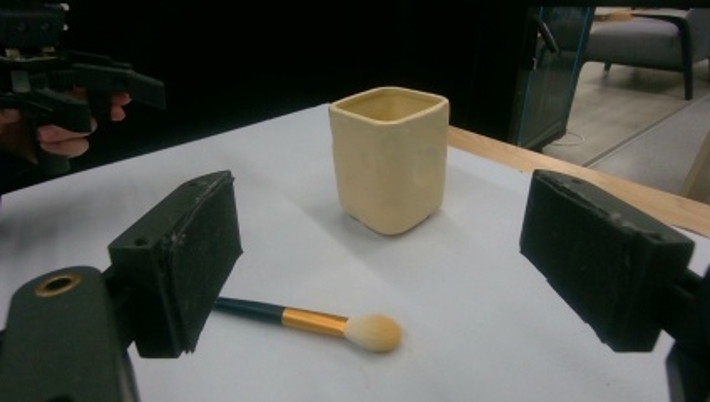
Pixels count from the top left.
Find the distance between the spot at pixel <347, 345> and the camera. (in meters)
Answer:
0.236 meters
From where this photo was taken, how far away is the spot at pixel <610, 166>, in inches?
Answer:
74.2 inches
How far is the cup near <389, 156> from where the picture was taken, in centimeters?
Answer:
28.2 centimeters
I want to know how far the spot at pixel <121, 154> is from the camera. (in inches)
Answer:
23.9 inches
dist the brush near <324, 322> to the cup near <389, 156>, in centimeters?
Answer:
13.0 centimeters
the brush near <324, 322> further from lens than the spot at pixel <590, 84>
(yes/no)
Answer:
no
